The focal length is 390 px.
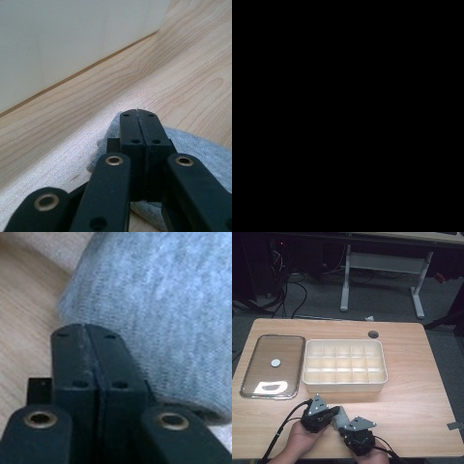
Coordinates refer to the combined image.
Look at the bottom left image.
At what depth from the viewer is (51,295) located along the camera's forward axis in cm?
12.5

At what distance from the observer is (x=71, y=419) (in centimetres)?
6.9

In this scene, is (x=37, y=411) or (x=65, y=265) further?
(x=65, y=265)

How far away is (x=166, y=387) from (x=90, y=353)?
0.018 m

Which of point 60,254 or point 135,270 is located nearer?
point 135,270

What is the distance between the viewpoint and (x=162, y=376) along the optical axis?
86 mm

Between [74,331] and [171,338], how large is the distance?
23mm

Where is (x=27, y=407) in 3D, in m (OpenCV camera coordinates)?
(-0.016, 0.011, 0.071)

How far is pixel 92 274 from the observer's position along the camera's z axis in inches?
4.09

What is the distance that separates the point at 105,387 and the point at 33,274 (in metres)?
0.069

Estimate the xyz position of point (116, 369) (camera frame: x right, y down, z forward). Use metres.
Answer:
(0.000, 0.004, 0.079)

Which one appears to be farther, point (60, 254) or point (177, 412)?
point (60, 254)

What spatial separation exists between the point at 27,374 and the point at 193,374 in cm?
4.7

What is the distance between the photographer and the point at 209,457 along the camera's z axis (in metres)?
0.064

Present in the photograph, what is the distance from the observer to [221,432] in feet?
0.357

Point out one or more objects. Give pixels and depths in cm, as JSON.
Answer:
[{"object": "grey cloth roll", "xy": [179, 299], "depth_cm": 9.8}]

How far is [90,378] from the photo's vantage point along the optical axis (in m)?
0.076

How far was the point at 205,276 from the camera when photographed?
0.100 meters
